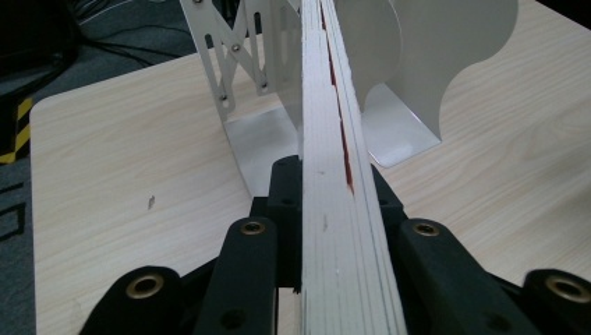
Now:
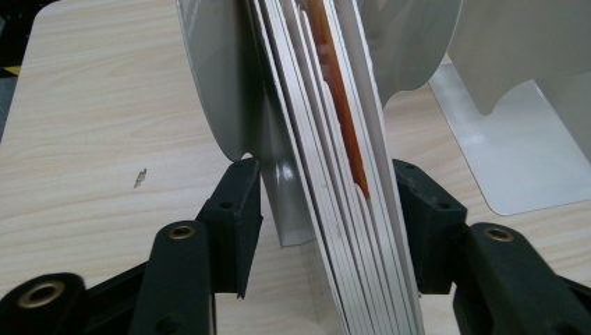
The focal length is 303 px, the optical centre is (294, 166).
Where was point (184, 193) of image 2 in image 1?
[186, 204]
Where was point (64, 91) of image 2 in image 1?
[73, 159]
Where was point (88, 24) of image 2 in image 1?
[77, 110]
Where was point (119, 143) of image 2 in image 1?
[128, 184]
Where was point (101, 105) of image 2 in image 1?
[105, 163]
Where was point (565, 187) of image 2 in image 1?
[419, 143]
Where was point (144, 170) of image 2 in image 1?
[152, 197]
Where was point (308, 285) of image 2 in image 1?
hidden
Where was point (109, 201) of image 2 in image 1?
[132, 223]
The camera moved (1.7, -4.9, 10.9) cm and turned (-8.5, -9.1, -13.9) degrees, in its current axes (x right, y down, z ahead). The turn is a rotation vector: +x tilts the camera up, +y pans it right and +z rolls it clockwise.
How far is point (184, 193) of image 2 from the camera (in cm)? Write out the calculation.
Same point in image 1: (186, 204)
Lens distortion: small
With the camera's turn undone = (186, 204) rotated by (8.5, 9.1, 13.9) degrees = (237, 138)
Parallax in y = 138 − 193 = -55 px
Pixels from centre = 138 − 166 = -28 px
Depth = (focal length × move down − pixels from centre × move ahead) / parallax = (303 × (-4.9) − (-28) × 10.9) / (-55) = (-1484.7 − (-305.2)) / (-55) = -1179.5 / (-55) = 21.4 cm
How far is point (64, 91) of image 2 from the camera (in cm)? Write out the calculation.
Same point in image 1: (73, 159)
Lens distortion: small
With the camera's turn undone = (73, 159) rotated by (8.5, 9.1, 13.9) degrees = (147, 73)
Parallax in x = 147 − 64 = 83 px
Pixels from centre = 147 − 294 = -147 px
Depth = (focal length × move right − pixels from centre × move ahead) / parallax = (303 × 1.7 − (-147) × 10.9) / 83 = (515.1 − (-1602.3)) / 83 = 2117.4 / 83 = 25.5 cm
